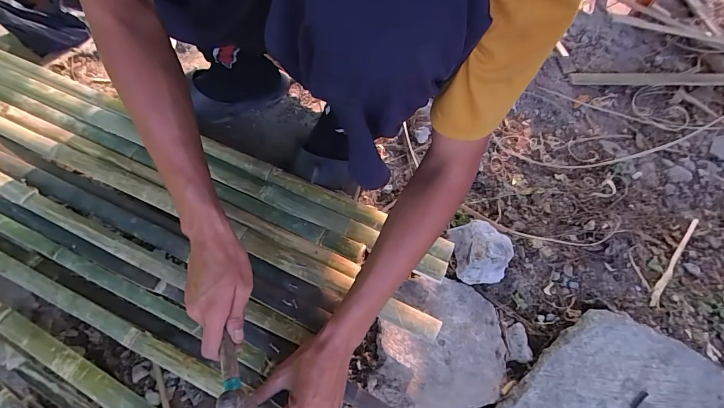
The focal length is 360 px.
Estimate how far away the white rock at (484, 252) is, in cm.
59.9
